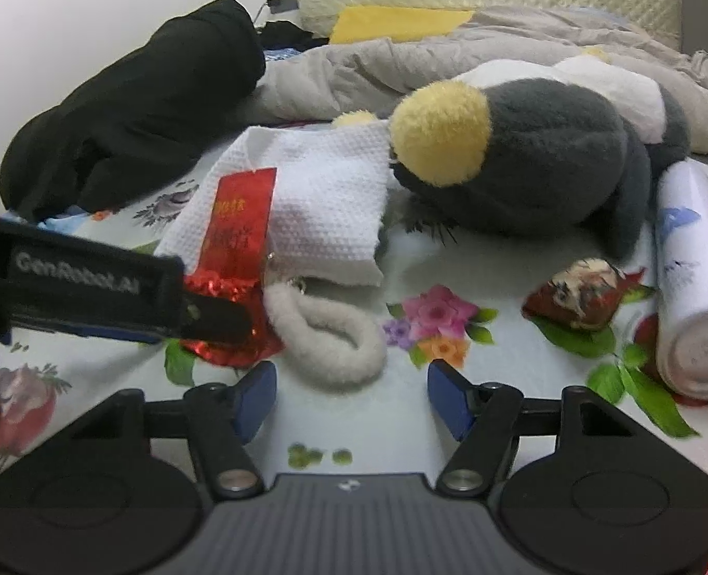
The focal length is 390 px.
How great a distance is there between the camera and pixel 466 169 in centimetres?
16.3

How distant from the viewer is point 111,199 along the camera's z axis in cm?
37.8

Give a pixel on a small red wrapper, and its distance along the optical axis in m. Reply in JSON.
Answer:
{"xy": [579, 293], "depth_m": 0.154}

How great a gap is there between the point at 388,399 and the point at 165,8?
6.039ft

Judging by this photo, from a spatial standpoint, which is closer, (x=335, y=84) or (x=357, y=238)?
(x=357, y=238)

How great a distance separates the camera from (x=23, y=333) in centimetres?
22.7

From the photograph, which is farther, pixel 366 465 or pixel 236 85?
pixel 236 85

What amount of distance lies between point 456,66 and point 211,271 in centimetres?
40.4

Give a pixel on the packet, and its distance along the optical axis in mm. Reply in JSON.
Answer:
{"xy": [239, 226], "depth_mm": 193}

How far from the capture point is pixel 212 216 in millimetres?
210

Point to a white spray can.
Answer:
(698, 293)

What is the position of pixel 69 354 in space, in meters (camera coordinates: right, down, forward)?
(-0.193, 0.047, 0.207)

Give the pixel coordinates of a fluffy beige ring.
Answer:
[330, 335]

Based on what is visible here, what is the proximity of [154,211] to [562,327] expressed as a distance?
1.232 feet

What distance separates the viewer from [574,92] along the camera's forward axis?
0.535 ft

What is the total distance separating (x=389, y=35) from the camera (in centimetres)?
126.2

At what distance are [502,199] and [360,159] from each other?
0.090 meters

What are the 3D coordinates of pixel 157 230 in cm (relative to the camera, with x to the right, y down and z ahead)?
(-18.2, -5.2, 32.2)

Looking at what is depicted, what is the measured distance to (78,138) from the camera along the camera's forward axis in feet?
1.214

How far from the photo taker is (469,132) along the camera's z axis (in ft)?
0.494

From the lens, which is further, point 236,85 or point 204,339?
point 236,85
